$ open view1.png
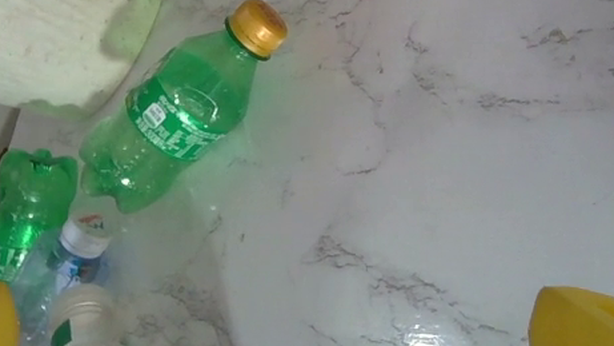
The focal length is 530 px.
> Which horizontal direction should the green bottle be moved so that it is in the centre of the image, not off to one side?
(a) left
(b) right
(b)
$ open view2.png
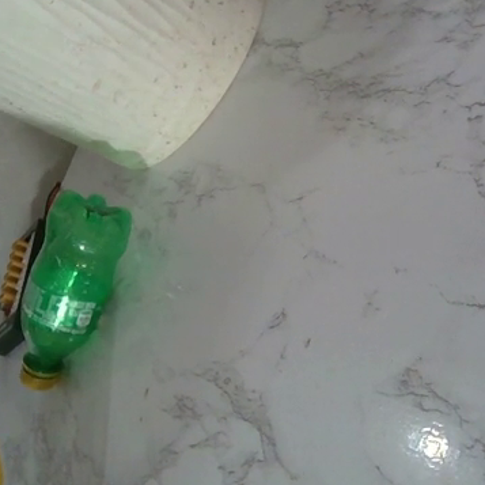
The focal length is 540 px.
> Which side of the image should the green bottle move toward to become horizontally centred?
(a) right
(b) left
(a)
